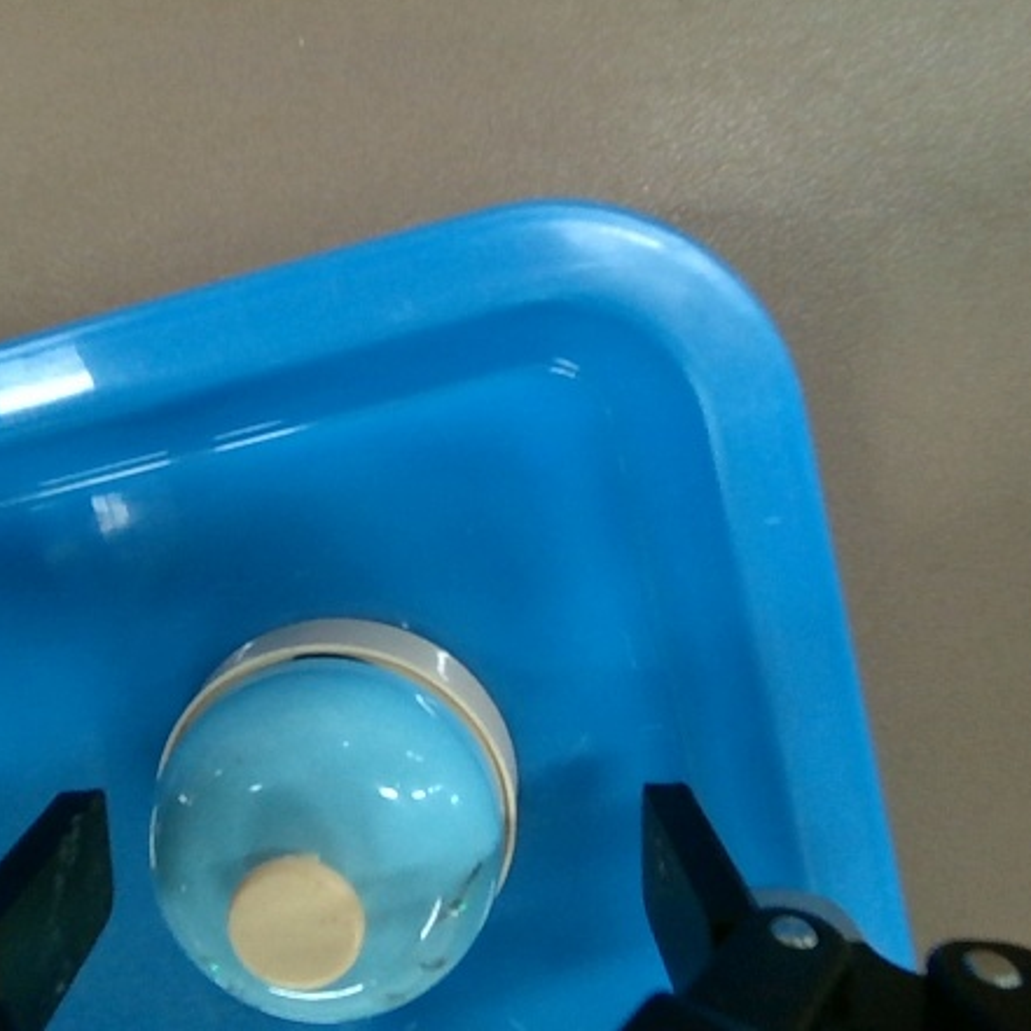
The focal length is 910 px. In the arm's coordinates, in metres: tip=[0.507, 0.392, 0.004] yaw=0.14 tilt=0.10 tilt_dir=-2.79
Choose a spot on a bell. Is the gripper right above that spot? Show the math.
Bell: at (330, 835)
Going straight down, the gripper lands at: (375, 803)
Error right in the image: about -0.002 m
Error up in the image: about 0.010 m (measured in the arm's xy plane; from this camera angle, the point appears below the landing spot)
Image right, in the arm's axes = (cos(yaw), sin(yaw)) = (cos(0.14), sin(0.14)) = (0.990, 0.140)
Image up, in the arm's axes = (-sin(yaw), cos(yaw)) = (-0.140, 0.990)
Move = error right * image right + error up * image up = -0.002 * (0.990, 0.140) + 0.010 * (-0.140, 0.990) = (-0.003, 0.010) m
New position = tip + move = (0.507, 0.392) + (-0.003, 0.010) = (0.504, 0.402) m
Length of the move = sqrt((-0.003)^2 + 0.010^2) = 0.010 m
Lined up (within 0.02 m)? 0.010 < 0.02, so yes
